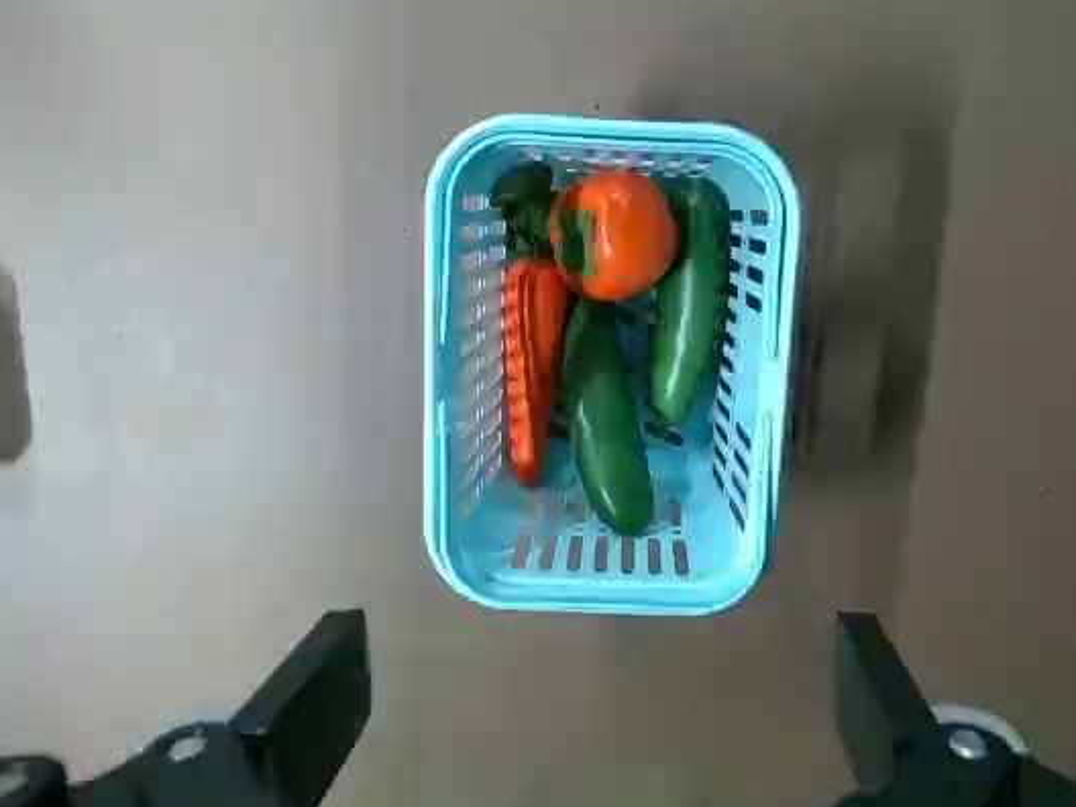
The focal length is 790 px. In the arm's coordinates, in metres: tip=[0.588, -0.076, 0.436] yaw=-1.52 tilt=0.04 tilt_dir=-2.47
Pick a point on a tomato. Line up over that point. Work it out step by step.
Tomato: at (610, 233)
Going straight down, the gripper lands at: (626, 330)
Error right in the picture ≈ -0.008 m
Error up in the picture ≈ 0.072 m
Picture right, in the arm's axes = (cos(yaw), sin(yaw)) = (cos(-1.52), sin(-1.52)) = (0.051, -0.999)
Picture up, in the arm's axes = (-sin(yaw), cos(yaw)) = (0.999, 0.051)
Move = error right · picture right + error up · picture up = -0.008 · (0.051, -0.999) + 0.072 · (0.999, 0.051) = (0.072, 0.012) m
Target = tip + move = (0.588, -0.076) + (0.072, 0.012) = (0.660, -0.064) m
Distance to move = √(0.072² + 0.012²) = 0.073 m
Lined up before moving (within 0.02 m)? 0.073 ≥ 0.02, so no
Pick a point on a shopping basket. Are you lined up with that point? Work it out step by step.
Shopping basket: at (587, 589)
Going straight down, the gripper lands at: (626, 330)
Error right in the picture ≈ -0.024 m
Error up in the picture ≈ -0.129 m
Picture right, in the arm's axes = (cos(yaw), sin(yaw)) = (cos(-1.52), sin(-1.52)) = (0.051, -0.999)
Picture up, in the arm's axes = (-sin(yaw), cos(yaw)) = (0.999, 0.051)
Move = error right · picture right + error up · picture up = -0.024 · (0.051, -0.999) + (-0.129) · (0.999, 0.051) = (-0.130, 0.017) m
Target = tip + move = (0.588, -0.076) + (-0.130, 0.017) = (0.458, -0.059) m
Distance to move = √((-0.130)² + 0.017²) = 0.131 m
Lined up (within 0.02 m)? 0.131 ≥ 0.02, so no
